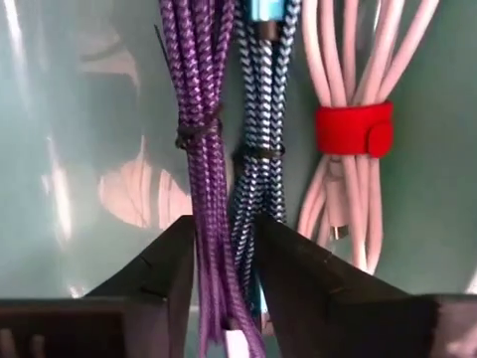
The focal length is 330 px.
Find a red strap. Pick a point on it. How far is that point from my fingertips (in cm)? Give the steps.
Where the fingertips would meet: pixel (232, 233), depth ≈ 10.9 cm
Red strap: pixel (355, 128), depth ≈ 8.7 cm
Ahead = object depth − fingertip depth = 8.7 − 10.9 = -2.2 cm
Right of the fingertips ≈ 3.1 cm
Down from the fingertips ≈ -3.2 cm
Total distance = √(ahead² + right² + down²) = √((-2.2)² + 3.1² + (-3.2)²) = 5.0 cm
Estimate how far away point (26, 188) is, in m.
0.127
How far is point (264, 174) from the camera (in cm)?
9.8
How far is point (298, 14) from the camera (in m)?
0.085
